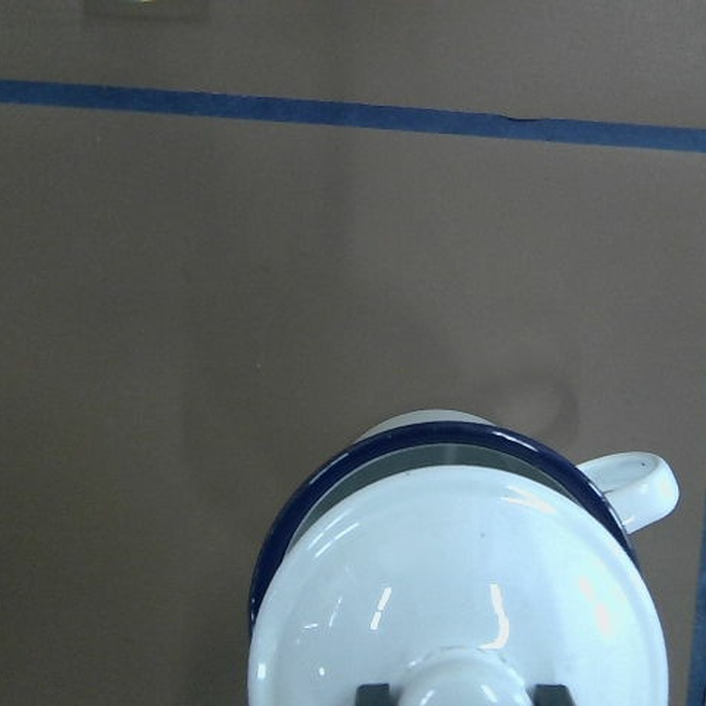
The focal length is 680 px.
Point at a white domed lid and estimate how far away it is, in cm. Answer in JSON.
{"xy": [441, 559], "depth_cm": 15.2}
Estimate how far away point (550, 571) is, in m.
0.154
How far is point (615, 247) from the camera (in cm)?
28.9
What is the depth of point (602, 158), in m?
0.288
